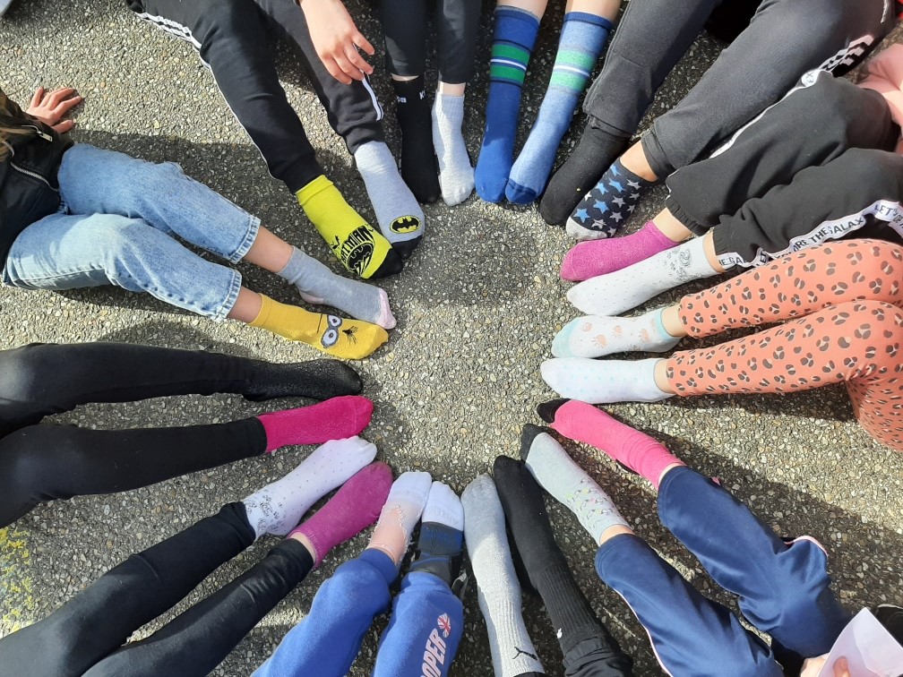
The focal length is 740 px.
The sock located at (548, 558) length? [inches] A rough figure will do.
14 inches.
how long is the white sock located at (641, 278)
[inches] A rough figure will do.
8 inches.
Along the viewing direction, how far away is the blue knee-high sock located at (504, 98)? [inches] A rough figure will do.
47 inches.
